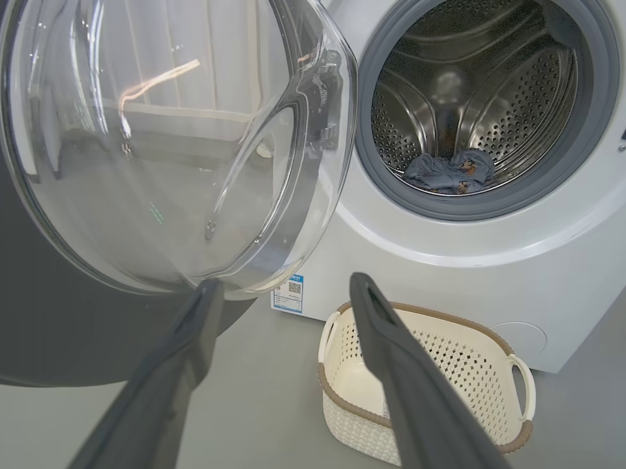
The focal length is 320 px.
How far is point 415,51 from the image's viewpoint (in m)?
0.672

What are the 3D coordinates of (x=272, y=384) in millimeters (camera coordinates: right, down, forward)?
(-74, 272, 574)

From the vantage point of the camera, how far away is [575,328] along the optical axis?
54.0cm

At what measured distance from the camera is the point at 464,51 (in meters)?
0.663

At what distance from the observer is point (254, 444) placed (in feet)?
1.594

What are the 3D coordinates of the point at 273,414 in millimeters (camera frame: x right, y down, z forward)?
(-66, 300, 527)

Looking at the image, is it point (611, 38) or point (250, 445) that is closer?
point (611, 38)

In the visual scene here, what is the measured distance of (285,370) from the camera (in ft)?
1.969

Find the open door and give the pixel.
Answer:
[75, 163]

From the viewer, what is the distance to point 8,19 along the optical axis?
0.409ft

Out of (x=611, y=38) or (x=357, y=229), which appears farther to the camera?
(x=357, y=229)

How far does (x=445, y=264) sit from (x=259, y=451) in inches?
16.30

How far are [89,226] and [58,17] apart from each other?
4.28 inches

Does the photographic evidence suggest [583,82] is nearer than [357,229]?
Yes

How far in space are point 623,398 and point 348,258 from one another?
0.564 m

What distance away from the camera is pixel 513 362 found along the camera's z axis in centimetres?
48.4

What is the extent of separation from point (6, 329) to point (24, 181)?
0.256 feet

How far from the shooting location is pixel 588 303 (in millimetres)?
511
